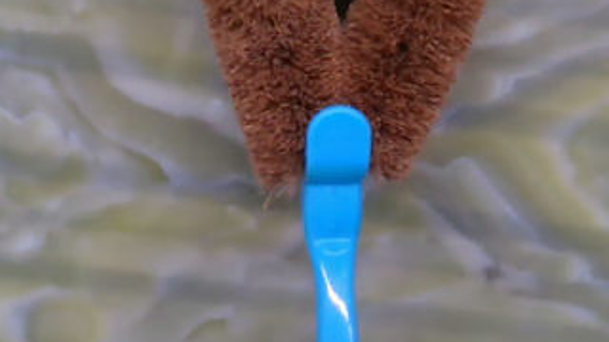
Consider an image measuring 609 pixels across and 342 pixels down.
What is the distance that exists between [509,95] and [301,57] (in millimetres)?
109

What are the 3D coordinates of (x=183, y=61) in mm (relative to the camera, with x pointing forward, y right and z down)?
(280, -39, -35)

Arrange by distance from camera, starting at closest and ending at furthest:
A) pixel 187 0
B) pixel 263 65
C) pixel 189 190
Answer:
pixel 263 65, pixel 187 0, pixel 189 190

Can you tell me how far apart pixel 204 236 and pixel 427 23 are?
5.34 inches

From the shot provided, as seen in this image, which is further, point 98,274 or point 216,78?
point 98,274

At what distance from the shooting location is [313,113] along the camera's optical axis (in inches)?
7.90

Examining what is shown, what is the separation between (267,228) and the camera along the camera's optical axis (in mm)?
301

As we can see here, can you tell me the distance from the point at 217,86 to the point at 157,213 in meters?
0.051

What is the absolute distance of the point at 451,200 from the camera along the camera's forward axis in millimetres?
296

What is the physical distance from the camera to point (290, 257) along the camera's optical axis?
1.000 feet

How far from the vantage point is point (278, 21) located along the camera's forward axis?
0.638 ft

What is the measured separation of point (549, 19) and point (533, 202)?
64 mm

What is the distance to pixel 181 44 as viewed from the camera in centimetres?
27.8

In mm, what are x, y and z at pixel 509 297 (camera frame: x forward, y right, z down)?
(310, 75, 46)

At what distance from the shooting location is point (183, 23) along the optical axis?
0.903ft

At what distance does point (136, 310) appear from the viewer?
1.028ft

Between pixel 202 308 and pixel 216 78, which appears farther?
pixel 202 308

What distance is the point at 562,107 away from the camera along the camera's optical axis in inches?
11.14

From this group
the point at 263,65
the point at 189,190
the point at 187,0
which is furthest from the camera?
the point at 189,190

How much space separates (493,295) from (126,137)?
5.56 inches

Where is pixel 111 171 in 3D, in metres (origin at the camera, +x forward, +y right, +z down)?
(0.294, -0.065, 0.000)

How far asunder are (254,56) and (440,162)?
0.112m
